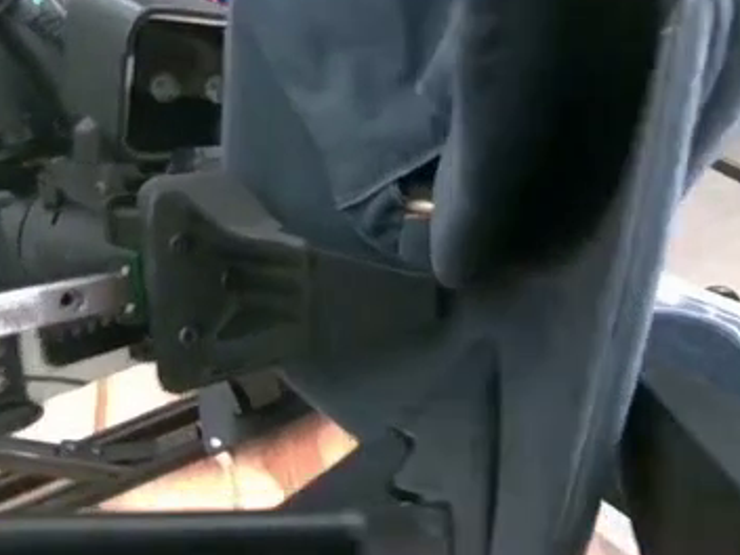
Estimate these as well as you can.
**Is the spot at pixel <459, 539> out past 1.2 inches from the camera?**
yes

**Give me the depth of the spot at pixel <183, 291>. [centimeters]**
roughly 17.9 centimeters

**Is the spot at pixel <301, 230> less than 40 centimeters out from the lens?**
yes

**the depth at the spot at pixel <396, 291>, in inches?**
roughly 5.8 inches

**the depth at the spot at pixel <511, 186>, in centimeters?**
roughly 10.1 centimeters

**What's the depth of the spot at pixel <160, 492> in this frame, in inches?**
roughly 25.6 inches

